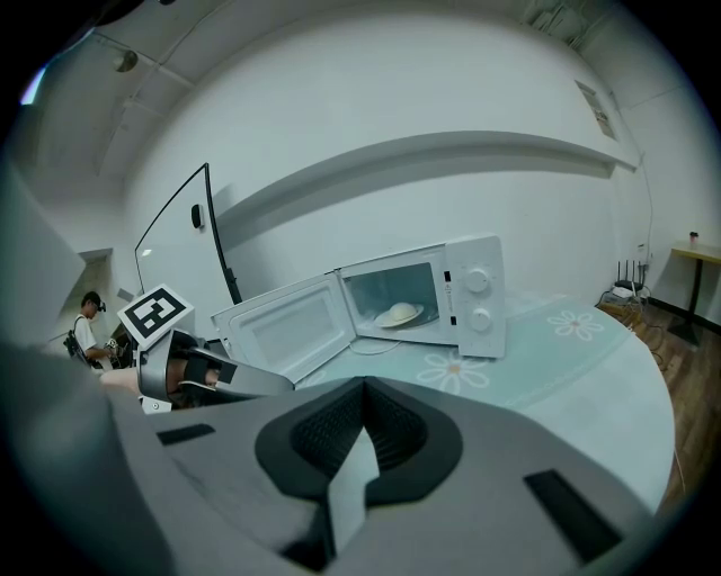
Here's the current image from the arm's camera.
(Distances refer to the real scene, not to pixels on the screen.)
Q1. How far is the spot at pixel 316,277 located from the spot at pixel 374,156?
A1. About 669 mm.

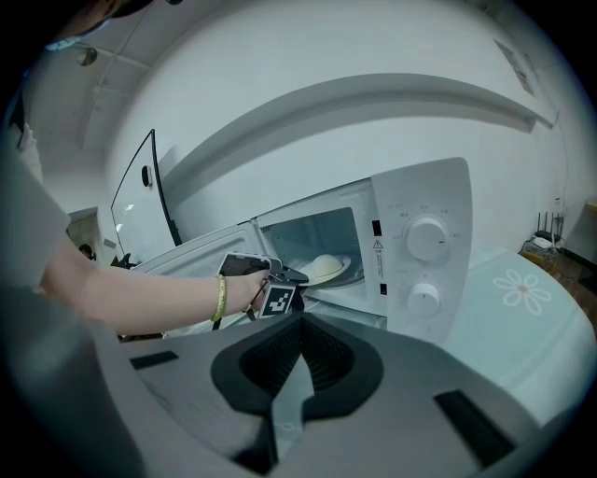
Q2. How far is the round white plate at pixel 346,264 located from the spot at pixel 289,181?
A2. About 507 mm.

